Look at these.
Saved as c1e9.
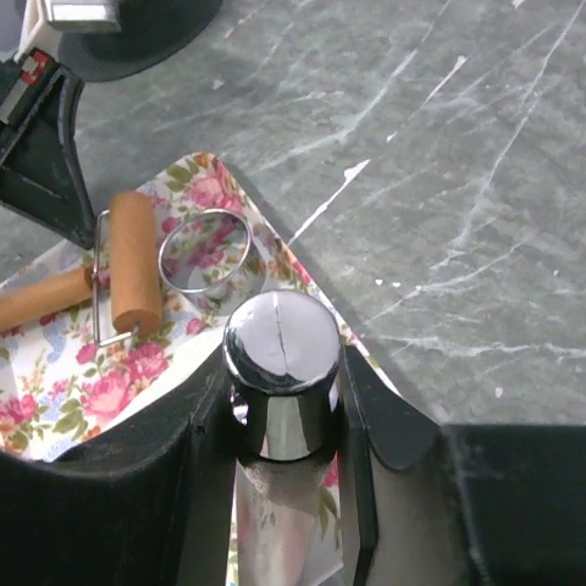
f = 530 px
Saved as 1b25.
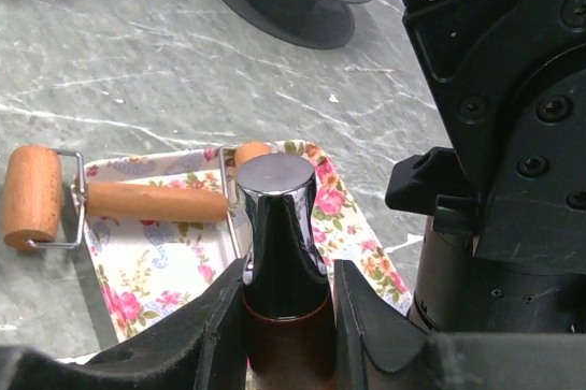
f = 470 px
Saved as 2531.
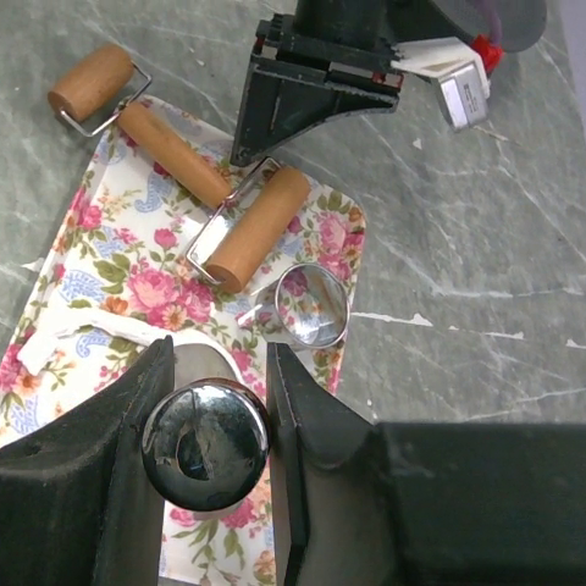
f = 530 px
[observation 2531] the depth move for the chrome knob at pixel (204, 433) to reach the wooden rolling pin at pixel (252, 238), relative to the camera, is farther
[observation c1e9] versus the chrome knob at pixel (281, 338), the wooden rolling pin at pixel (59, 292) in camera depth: farther
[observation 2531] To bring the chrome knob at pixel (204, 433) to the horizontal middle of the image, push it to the right.
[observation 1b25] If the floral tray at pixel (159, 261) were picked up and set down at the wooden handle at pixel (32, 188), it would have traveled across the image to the left.
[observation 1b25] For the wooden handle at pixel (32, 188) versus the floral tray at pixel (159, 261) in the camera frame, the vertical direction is up.
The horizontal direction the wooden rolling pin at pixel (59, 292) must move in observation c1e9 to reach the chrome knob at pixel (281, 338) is right.
